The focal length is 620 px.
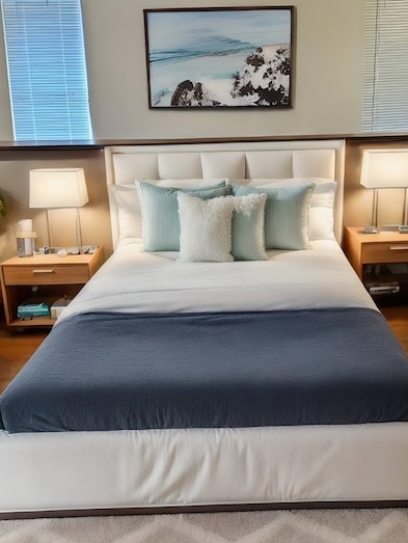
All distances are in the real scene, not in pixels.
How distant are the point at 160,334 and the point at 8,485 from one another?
803 mm

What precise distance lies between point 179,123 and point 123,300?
2.93 metres

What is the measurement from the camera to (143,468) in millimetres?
2269

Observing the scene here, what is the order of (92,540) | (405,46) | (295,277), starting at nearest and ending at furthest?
(92,540)
(295,277)
(405,46)

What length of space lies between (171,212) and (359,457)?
1906 mm

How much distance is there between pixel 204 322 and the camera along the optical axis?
2.78 meters

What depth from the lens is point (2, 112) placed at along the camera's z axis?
557cm

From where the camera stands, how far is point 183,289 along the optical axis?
10.1 feet

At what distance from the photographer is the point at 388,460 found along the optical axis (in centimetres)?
222

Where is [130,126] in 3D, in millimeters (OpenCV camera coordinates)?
(-656, -1302, 5573)

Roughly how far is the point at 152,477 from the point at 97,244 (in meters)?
2.28

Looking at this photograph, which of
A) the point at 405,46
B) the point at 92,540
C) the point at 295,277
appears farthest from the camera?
the point at 405,46

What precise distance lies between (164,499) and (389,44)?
4480 mm

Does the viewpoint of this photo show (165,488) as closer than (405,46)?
Yes

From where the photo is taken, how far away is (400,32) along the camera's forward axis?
5.27m

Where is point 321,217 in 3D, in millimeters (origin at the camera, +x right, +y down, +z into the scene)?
(737, -339, 3857)

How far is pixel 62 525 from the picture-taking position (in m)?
2.32

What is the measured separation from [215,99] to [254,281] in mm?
2816

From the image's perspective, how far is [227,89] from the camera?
5.42 m

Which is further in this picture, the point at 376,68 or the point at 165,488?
the point at 376,68

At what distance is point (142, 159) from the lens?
4057 mm

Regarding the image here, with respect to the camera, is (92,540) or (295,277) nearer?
(92,540)

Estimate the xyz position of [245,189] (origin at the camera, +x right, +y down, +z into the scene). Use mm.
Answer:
(250, -491, 3694)
